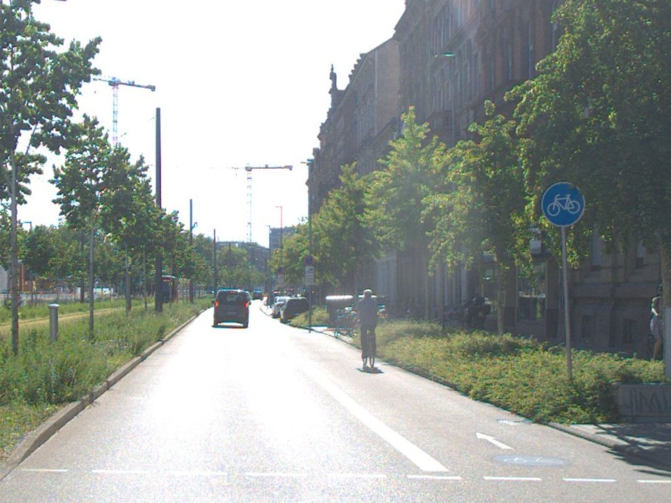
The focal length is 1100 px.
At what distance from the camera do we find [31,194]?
16855mm

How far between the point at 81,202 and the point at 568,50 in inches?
520

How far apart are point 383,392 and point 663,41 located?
688cm

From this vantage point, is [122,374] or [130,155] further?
[130,155]

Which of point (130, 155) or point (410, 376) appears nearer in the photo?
point (410, 376)

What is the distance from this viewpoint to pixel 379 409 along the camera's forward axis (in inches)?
620

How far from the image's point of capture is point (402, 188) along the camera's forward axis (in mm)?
35714

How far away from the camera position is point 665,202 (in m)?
15.4

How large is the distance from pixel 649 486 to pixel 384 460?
2.44 m

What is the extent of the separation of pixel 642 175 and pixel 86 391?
805cm

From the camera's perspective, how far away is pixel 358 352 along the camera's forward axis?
106ft

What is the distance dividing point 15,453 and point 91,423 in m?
2.76

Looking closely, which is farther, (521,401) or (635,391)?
(521,401)

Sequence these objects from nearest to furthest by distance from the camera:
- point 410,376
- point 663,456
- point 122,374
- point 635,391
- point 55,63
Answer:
point 663,456 → point 635,391 → point 55,63 → point 122,374 → point 410,376

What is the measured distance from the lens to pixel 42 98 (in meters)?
17.6

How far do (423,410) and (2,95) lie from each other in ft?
24.9

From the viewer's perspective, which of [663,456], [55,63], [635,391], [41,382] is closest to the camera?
[663,456]

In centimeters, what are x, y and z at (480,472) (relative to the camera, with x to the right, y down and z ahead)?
(132, 193, 1008)

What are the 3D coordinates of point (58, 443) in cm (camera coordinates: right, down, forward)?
(-286, 189, 1110)

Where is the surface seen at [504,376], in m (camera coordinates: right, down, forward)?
(2.82, 1.99, 18.59)

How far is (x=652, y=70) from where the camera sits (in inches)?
652

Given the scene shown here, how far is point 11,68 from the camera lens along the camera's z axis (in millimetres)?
16433

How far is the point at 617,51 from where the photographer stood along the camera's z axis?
1572 centimetres
